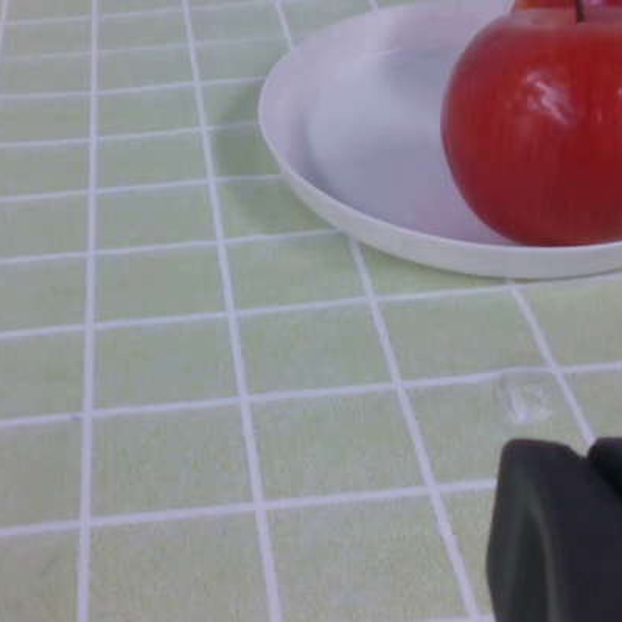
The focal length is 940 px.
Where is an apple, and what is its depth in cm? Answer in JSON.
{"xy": [577, 104], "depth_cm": 28.4}
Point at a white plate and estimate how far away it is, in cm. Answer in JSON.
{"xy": [349, 108], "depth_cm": 40.8}
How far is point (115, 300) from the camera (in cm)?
32.6
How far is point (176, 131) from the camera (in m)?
0.41
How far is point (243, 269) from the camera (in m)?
0.34
